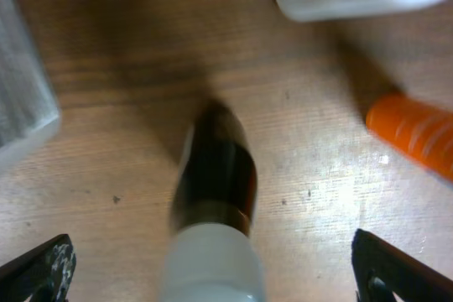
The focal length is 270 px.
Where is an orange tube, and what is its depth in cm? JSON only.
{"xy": [429, 132], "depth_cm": 11.7}
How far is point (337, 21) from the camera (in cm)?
14.0
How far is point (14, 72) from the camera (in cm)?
12.6
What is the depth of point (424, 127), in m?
0.121
